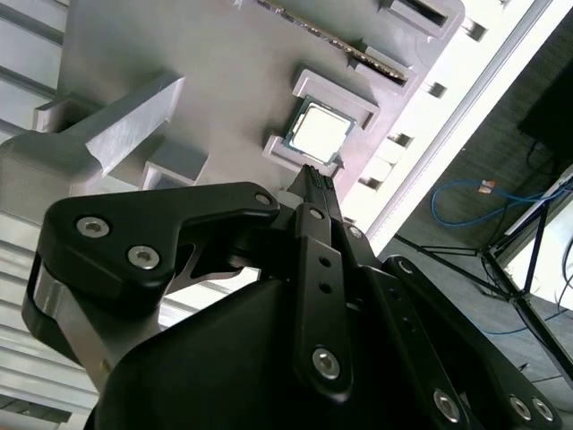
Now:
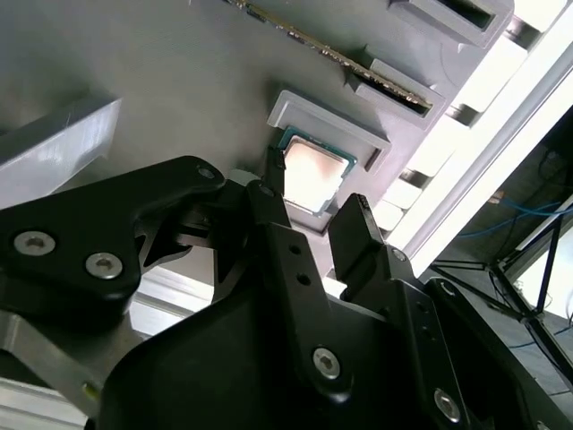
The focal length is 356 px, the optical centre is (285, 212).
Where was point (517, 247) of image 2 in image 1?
[506, 232]
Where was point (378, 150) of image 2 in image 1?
[371, 114]
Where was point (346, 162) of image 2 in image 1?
[348, 123]
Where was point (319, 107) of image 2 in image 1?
[329, 82]
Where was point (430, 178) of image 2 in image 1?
[411, 139]
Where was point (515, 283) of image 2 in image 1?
[505, 269]
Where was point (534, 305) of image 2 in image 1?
[521, 286]
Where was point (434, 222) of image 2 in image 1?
[415, 174]
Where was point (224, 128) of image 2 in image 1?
[259, 98]
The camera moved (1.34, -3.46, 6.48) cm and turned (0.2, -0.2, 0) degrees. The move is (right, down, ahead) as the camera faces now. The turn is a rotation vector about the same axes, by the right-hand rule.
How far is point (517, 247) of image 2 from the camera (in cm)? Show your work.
Match in image 1: (506, 232)
Lens distortion: small
Without the rotation = (506, 232) rotated by (-0.2, 0.2, 0) degrees = (508, 233)
Parallax in y = 233 − 247 = -14 px
Pixels from centre = 233 − 212 = 21 px
Depth = (focal length × move down − pixels from centre × move ahead) ÷ parallax = (356 × (-3.46) − 21 × 6.48) ÷ (-14) = (-1231.76 − 136.08) ÷ (-14) = -1367.84 ÷ (-14) = 97.7 cm
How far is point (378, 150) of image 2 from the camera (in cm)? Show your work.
Match in image 1: (371, 114)
Lens distortion: small
Without the rotation = (371, 114) rotated by (-0.2, 0.2, 0) degrees = (372, 115)
Parallax in y = 115 − 150 = -35 px
Pixels from centre = 115 − 212 = -97 px
Depth = (focal length × move down − pixels from centre × move ahead) ÷ parallax = (356 × (-3.46) − (-97) × 6.48) ÷ (-35) = (-1231.76 − (-628.56)) ÷ (-35) = -603.2 ÷ (-35) = 17.2 cm
